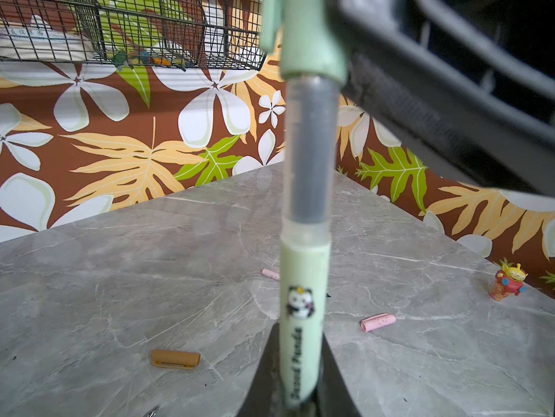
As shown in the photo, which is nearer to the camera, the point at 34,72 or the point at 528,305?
the point at 34,72

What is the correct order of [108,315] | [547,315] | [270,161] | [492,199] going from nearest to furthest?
[108,315] < [547,315] < [492,199] < [270,161]

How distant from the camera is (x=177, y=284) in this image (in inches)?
15.32

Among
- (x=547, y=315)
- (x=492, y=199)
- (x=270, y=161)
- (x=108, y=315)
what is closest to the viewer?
(x=108, y=315)

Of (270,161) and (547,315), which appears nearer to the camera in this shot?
(547,315)

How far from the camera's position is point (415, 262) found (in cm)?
46.8

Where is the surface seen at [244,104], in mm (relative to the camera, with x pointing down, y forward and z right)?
(-244, 592, -81)

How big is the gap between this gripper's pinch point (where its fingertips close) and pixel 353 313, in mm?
320

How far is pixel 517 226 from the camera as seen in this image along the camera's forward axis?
0.48 metres

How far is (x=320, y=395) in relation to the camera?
0.207 feet

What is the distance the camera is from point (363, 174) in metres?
0.74

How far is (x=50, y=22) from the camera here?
334mm

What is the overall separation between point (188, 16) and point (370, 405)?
629 millimetres

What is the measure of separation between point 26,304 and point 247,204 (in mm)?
373

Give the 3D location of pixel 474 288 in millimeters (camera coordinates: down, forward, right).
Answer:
(146, 427, 384)

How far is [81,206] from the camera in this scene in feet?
1.57

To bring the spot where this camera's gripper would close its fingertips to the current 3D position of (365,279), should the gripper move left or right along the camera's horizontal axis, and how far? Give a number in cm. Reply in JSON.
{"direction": "right", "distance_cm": 15.8}

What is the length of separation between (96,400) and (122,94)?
42.3cm

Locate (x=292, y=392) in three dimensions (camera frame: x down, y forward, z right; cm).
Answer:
(4.7, 6.4, 0.4)

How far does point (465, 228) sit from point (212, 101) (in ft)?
2.24

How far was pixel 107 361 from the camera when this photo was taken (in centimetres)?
30.1

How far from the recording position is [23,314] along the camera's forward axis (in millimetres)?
338

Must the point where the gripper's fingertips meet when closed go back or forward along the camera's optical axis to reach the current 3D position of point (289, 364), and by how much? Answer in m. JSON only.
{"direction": "back", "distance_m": 0.033}

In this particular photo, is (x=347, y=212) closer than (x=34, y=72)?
No

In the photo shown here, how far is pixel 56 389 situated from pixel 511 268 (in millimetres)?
669

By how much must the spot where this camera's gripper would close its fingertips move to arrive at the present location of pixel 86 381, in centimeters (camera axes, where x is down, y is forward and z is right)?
(13.4, 19.1, -22.3)

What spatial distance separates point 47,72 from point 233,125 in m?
0.32
